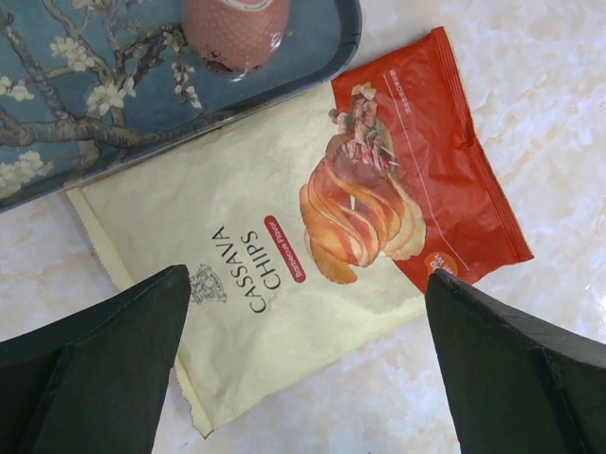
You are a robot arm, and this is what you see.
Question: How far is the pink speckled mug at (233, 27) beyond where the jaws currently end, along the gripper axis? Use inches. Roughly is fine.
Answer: About 5in, forward only.

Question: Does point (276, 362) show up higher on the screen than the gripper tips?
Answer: No.

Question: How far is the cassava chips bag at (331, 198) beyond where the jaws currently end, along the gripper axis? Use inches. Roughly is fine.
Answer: About 5in, forward only.

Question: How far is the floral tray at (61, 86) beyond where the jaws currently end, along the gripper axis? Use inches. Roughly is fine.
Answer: About 6in, forward only.

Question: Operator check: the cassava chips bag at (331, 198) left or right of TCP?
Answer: Right for the cassava chips bag at (331, 198).

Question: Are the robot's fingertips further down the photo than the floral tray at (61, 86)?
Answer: Yes.

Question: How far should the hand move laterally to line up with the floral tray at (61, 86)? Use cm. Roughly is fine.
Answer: Roughly 16cm left.

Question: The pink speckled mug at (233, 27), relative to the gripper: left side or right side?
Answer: Going by the photo, left.

